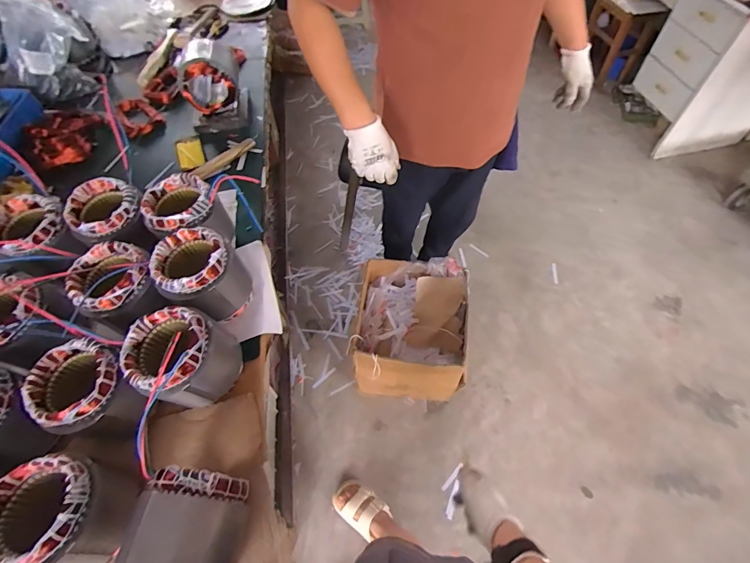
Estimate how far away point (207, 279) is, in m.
0.71
